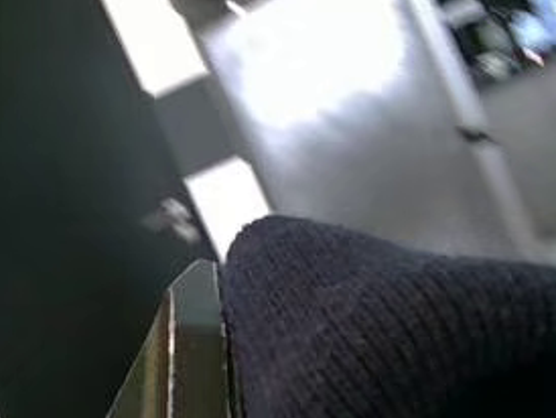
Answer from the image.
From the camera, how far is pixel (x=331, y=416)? 6.3 centimetres or so.
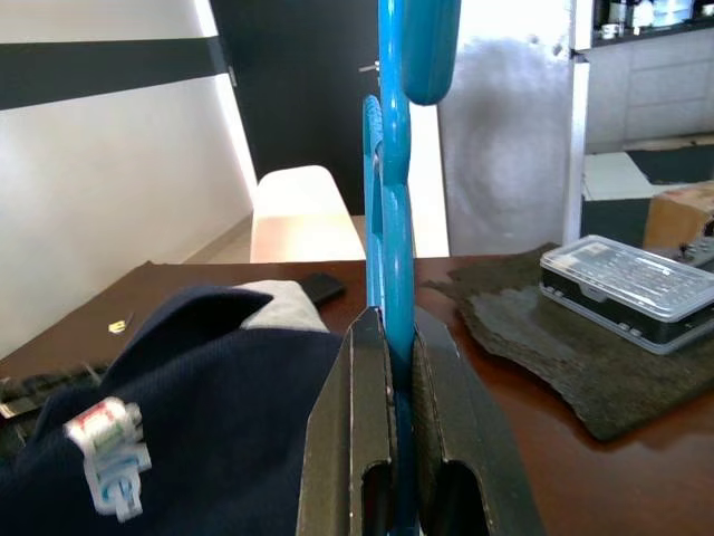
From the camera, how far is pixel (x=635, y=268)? 43.3 centimetres or so.
